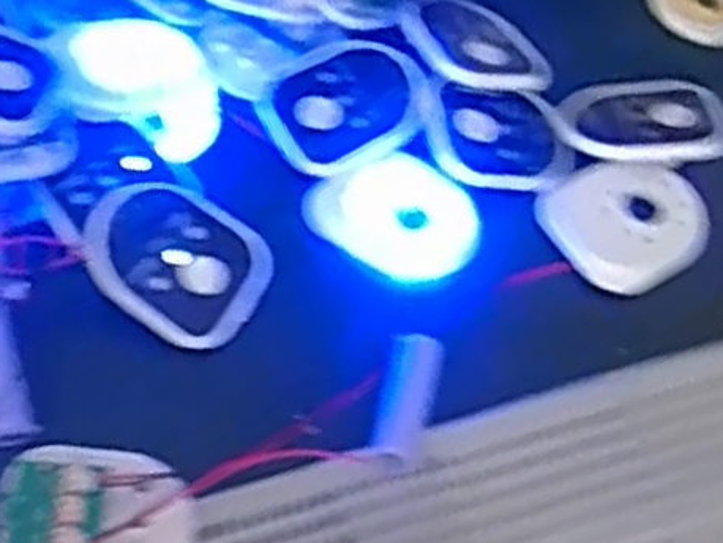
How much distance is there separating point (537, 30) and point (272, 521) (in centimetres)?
23.9

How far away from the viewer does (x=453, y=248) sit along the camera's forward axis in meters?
0.42

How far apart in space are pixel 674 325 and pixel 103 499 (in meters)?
0.21

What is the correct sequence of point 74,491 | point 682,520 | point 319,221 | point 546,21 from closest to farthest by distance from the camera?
point 74,491 → point 682,520 → point 319,221 → point 546,21

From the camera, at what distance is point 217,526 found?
14.05 inches

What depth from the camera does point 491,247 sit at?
1.399ft

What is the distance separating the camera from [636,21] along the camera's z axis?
0.51 meters

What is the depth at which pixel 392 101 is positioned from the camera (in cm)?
44.1

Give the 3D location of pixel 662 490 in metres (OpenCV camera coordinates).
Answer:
(0.099, 0.073, 0.390)

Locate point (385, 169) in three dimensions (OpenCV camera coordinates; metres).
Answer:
(0.008, -0.037, 0.431)

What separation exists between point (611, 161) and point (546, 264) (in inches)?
2.02

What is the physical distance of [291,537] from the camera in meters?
0.36

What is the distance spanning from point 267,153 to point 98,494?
0.15 meters

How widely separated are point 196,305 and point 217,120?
0.08 m

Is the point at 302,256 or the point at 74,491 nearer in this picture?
the point at 74,491

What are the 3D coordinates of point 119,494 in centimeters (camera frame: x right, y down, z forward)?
(-7.5, 6.9, 34.9)

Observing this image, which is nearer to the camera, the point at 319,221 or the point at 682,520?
the point at 682,520

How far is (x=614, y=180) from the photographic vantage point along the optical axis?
0.45 m

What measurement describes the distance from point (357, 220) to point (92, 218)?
0.315 feet

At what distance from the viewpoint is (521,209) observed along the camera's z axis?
439 millimetres

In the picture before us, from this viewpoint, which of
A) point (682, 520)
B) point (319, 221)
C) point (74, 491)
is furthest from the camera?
point (319, 221)

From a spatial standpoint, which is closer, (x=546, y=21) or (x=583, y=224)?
(x=583, y=224)

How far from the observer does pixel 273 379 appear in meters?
0.39
